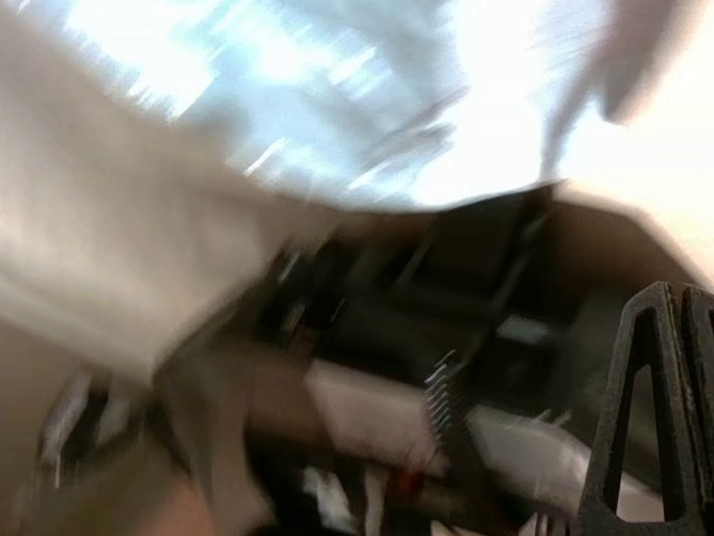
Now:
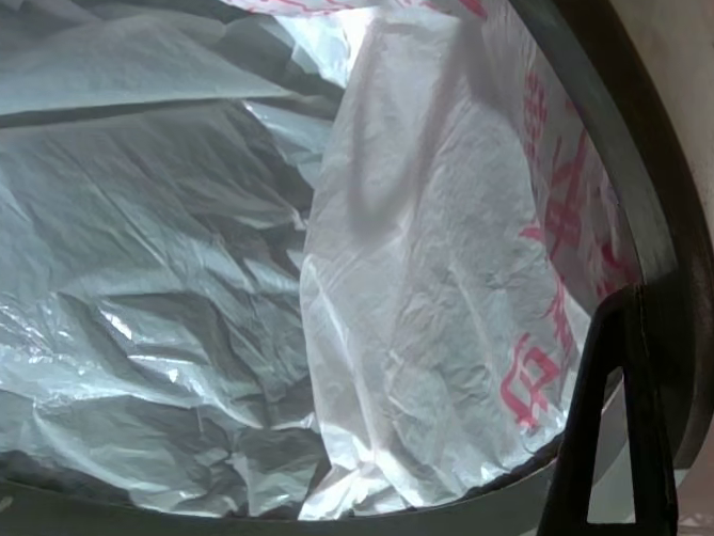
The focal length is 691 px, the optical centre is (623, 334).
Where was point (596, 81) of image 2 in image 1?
moved
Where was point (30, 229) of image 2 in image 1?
out of view
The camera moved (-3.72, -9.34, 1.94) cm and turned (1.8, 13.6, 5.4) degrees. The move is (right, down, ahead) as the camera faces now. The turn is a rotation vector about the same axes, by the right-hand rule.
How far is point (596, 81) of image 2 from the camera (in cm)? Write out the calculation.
Match in image 1: it moved, so can't triangulate
Depth by eye ≈ 8.7 cm
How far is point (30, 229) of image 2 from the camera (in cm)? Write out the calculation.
Match in image 1: out of view, so can't triangulate
Depth by eye ≈ 18.8 cm
